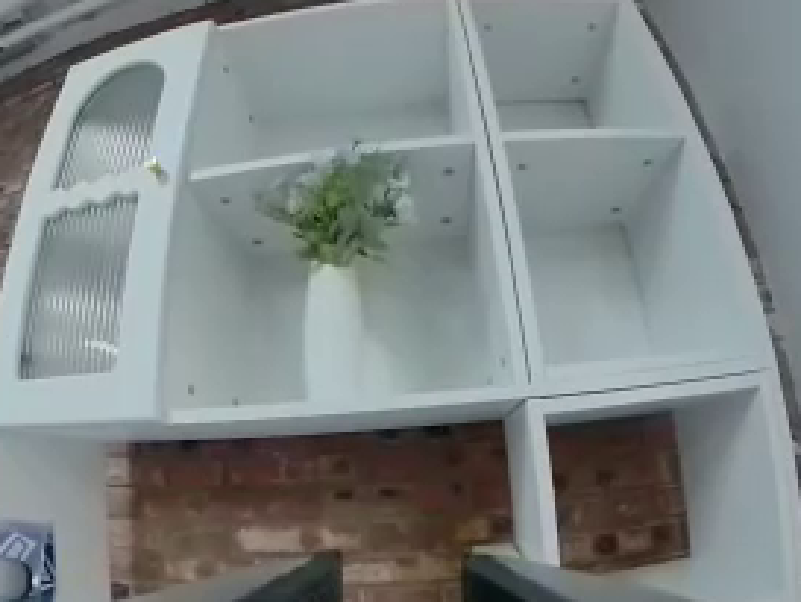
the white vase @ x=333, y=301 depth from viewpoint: 54.9 cm
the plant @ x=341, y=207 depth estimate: 52.3 cm
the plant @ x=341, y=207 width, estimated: 15.5 cm
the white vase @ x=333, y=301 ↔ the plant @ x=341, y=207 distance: 11.7 cm
